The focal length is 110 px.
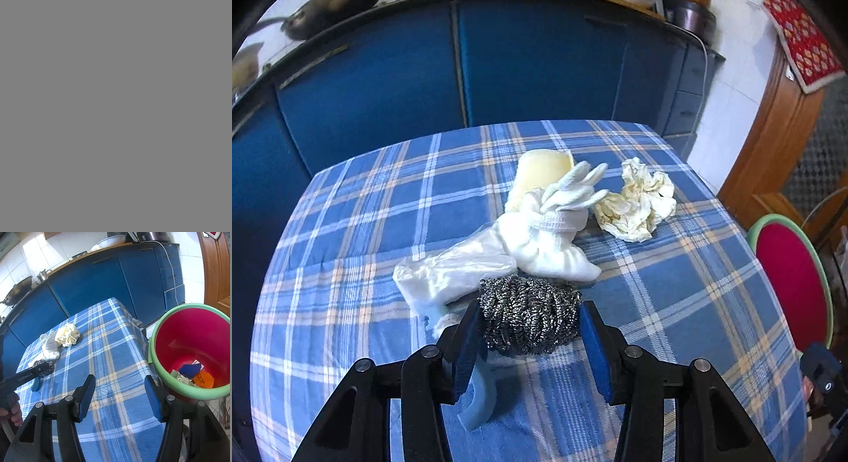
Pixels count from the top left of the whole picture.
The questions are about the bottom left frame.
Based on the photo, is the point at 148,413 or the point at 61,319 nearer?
the point at 148,413

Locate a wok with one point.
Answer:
(18,291)

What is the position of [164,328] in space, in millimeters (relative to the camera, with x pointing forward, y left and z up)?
(260, -129, 49)

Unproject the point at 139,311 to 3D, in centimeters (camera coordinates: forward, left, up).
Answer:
(87.9, -20.4, 30.1)

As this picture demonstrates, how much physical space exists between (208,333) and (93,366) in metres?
0.339

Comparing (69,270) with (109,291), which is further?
(109,291)

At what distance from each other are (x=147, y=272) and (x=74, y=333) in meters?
0.805

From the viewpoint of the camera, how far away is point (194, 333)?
278 millimetres

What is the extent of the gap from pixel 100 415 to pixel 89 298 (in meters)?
0.664

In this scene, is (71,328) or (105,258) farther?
(105,258)

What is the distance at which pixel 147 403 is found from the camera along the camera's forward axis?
0.392 ft

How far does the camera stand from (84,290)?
0.591 meters

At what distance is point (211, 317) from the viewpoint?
0.664 feet

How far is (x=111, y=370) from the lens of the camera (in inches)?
6.93

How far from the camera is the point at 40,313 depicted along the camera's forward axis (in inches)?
20.81

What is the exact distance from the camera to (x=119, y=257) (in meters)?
0.549

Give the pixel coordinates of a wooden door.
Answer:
(215, 271)

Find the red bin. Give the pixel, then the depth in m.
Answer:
(199, 342), 0.286 m

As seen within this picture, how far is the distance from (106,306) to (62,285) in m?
0.384

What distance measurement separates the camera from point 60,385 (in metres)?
0.197
